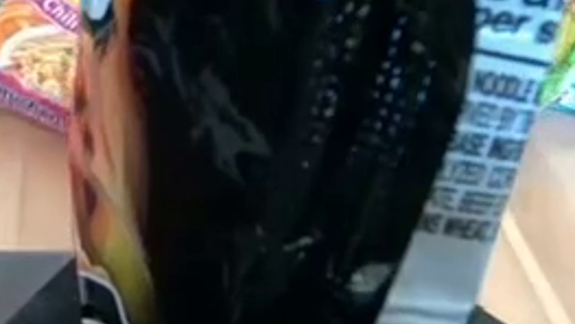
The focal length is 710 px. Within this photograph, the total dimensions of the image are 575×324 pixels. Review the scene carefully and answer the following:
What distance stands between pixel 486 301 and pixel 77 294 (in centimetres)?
33.3

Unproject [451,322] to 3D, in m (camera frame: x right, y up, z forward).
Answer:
(0.014, -0.014, 0.068)

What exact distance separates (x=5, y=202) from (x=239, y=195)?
31.5 centimetres

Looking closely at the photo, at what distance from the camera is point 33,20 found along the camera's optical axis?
0.375m

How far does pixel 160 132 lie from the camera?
62 mm

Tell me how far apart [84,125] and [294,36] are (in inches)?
0.88

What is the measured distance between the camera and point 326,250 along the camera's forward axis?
63mm

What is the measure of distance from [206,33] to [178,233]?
18mm

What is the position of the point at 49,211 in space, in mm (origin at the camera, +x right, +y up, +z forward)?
(-121, -25, 347)

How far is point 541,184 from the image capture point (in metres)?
0.474

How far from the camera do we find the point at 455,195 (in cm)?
6.3

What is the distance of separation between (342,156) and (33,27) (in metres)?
0.351

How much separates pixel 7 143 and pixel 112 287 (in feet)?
1.107

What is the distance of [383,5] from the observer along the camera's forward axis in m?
0.057

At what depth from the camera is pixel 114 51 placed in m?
0.061

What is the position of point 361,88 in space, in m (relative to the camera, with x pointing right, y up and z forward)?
(0.006, 0.006, 0.059)

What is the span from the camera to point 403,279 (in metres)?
0.065

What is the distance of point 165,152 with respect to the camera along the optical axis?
62 mm
